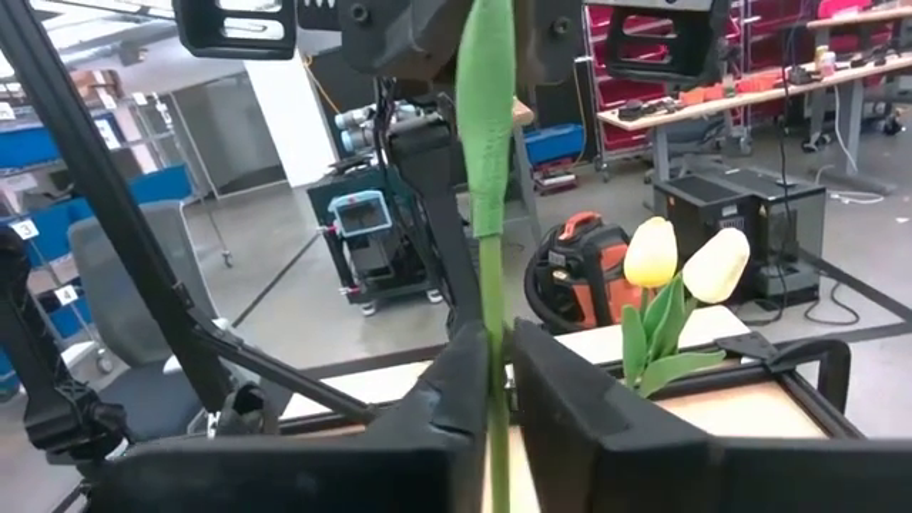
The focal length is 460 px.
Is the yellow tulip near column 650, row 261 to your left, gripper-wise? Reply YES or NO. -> NO
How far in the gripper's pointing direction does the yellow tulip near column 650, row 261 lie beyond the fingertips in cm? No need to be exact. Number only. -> 19
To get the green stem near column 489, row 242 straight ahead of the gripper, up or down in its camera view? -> up
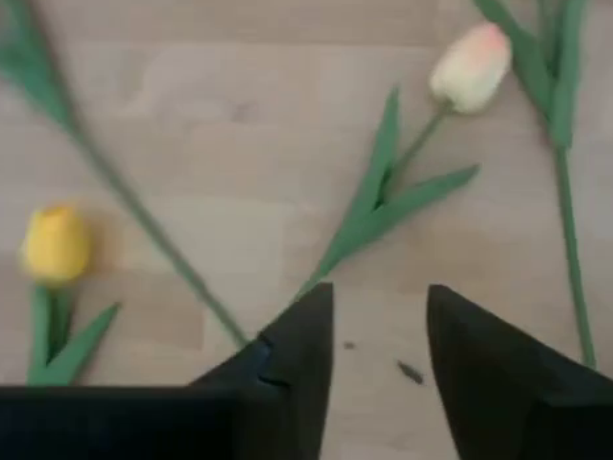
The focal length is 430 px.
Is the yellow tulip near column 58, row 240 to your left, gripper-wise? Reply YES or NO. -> YES
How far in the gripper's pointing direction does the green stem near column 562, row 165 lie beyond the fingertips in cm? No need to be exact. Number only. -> 14
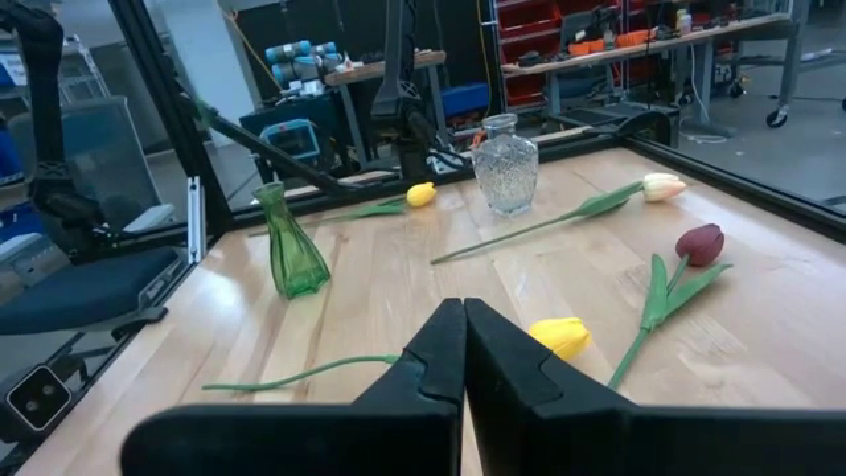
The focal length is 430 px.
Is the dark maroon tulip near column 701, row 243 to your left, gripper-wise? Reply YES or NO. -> NO
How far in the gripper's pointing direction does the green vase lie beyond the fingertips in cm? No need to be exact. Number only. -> 36
